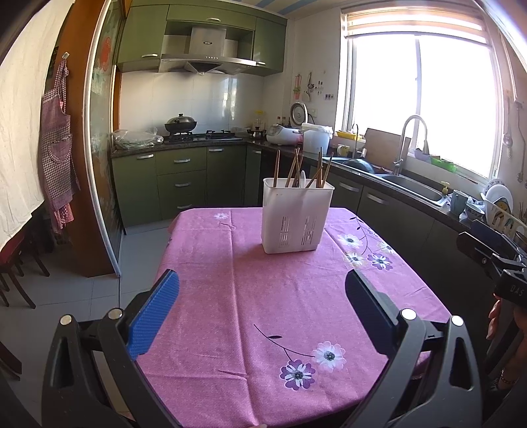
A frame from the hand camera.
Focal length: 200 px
the white slotted utensil holder est. width (mm) = 139
the white slotted utensil holder compared to the pink flowered cloth, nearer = pink flowered cloth
sensor-to-wok distance (mm) = 1617
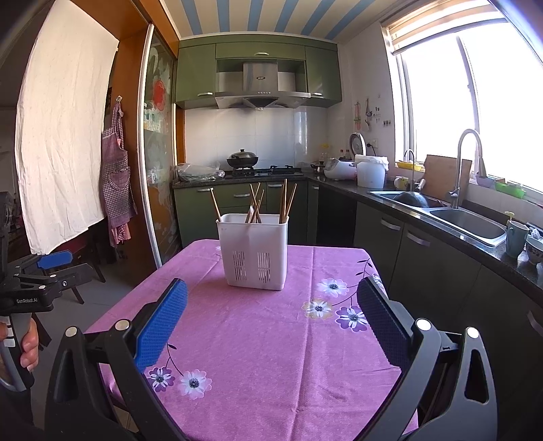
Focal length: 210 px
the white slotted utensil holder compared to the pink flowered cloth, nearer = pink flowered cloth
